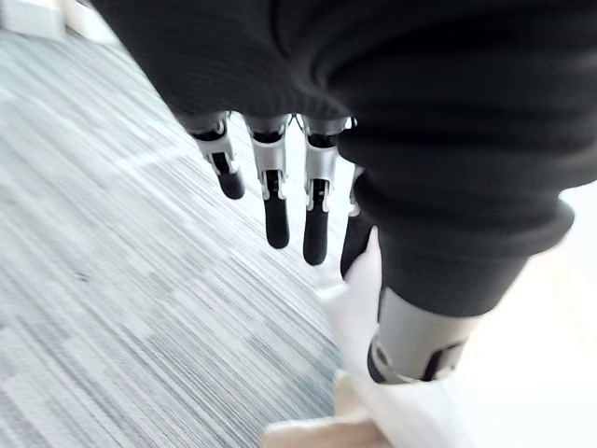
* **sensor-to-spot at x=451, y=172 distance (millimetres):** 65
* **relative depth the spot at x=259, y=403 wrt the spot at x=461, y=173 (millimetres):** 547
* **the spot at x=469, y=202 to the spot at x=492, y=259 dist (millimetres):** 20
* **point-to-point distance the spot at x=181, y=232–the spot at x=259, y=403 (millimetres):** 496
* **which farther the spot at x=102, y=166 or the spot at x=492, y=259:** spot at x=102, y=166
* **viewer distance to the spot at x=469, y=202 (millimetres):** 67
* **the spot at x=181, y=232 camera depth (millimetres):** 814
